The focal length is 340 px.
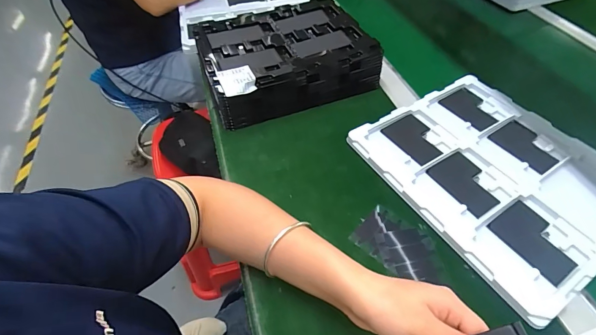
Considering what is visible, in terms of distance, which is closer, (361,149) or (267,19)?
(361,149)

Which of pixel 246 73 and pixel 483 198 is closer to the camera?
pixel 483 198

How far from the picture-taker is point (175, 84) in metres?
1.050

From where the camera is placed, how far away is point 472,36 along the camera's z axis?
1142mm

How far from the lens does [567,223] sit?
403 mm

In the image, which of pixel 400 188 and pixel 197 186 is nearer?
pixel 197 186

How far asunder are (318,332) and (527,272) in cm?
23.9

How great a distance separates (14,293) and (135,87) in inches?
37.91

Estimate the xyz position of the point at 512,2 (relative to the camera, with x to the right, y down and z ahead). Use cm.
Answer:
(50.4, -38.7, 75.0)

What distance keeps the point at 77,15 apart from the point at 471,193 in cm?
110.2

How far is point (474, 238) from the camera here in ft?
1.293

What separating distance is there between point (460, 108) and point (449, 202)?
0.694 feet

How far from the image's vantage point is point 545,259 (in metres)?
0.380

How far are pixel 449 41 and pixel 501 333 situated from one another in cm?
117.4

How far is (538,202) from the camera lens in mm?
422

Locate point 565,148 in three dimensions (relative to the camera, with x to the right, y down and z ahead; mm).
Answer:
(395, -28, 479)

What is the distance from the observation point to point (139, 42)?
0.989 m

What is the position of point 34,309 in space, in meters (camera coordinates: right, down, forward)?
(-0.146, 0.078, 0.199)

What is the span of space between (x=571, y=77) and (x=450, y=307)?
551 mm

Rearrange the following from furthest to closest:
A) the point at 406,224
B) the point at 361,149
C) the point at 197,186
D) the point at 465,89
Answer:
1. the point at 465,89
2. the point at 361,149
3. the point at 406,224
4. the point at 197,186

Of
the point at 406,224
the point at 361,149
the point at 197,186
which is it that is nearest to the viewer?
the point at 197,186

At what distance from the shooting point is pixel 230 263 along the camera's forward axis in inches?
39.83

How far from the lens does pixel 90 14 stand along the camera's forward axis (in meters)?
0.951
